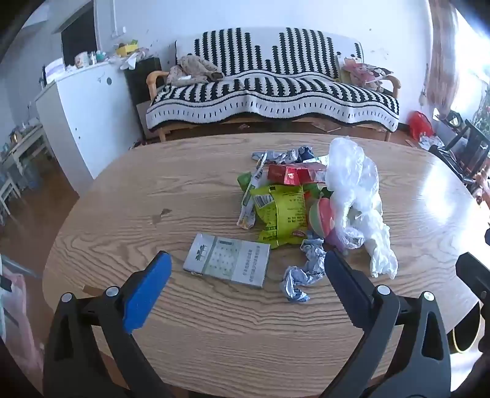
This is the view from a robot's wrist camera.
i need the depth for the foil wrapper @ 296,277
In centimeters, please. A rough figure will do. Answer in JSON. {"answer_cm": 19}
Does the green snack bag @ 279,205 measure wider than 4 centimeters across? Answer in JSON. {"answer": true}
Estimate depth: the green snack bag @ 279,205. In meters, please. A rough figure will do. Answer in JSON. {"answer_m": 0.23}
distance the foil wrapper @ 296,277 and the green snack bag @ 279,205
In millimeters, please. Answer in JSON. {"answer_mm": 89}
